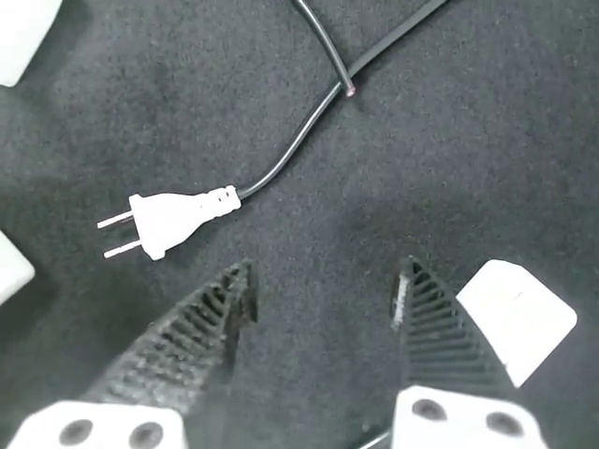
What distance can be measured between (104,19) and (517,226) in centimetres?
17.6

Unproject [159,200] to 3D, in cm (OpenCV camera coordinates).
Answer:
(-5.0, -0.7, 15.9)

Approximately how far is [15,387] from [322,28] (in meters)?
0.186

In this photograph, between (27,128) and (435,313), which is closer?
(435,313)

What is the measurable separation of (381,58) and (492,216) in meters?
0.071

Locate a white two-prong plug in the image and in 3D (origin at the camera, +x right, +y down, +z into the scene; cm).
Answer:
(173, 225), at (-4.5, 0.3, 15.7)

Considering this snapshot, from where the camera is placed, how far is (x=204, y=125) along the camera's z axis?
0.164m

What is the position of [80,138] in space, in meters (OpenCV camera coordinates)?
(-0.084, -0.032, 0.169)

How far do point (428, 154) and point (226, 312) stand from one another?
96 mm

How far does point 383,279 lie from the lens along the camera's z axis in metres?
0.158

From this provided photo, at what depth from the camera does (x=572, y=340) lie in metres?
0.151

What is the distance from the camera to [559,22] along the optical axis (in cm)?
15.2

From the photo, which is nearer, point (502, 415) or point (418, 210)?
point (502, 415)

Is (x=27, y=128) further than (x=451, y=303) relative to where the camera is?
Yes

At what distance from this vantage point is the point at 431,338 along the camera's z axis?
9.9 cm

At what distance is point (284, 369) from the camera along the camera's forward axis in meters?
0.161

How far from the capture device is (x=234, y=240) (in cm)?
16.3

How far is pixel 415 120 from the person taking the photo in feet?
0.515
